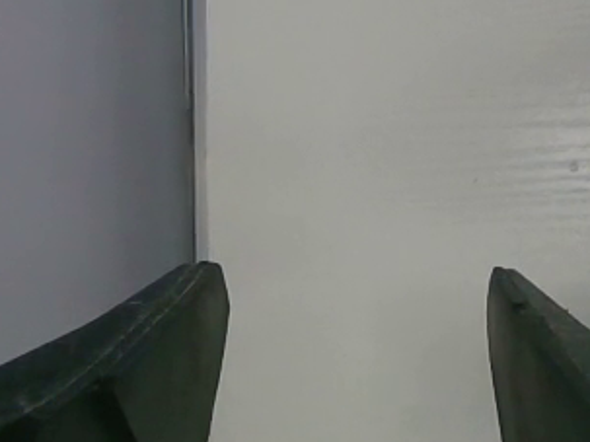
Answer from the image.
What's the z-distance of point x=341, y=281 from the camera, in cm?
34.3 cm
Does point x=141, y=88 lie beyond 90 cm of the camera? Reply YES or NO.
NO
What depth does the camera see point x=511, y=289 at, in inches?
4.9 in
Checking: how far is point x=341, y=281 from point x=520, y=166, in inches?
3.8 in
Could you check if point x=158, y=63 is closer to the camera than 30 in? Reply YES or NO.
YES
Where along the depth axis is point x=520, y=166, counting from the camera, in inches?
11.7 in
